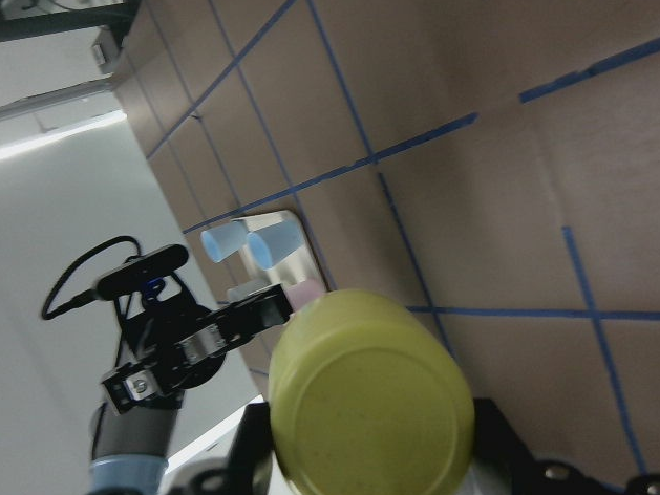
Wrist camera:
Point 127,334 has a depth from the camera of 0.40 metres.
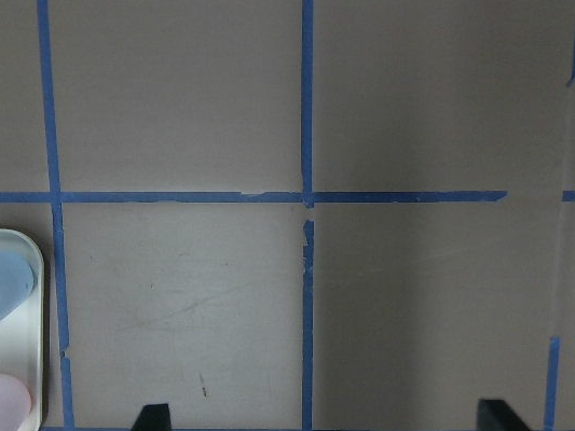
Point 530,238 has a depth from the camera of 0.48 metres.
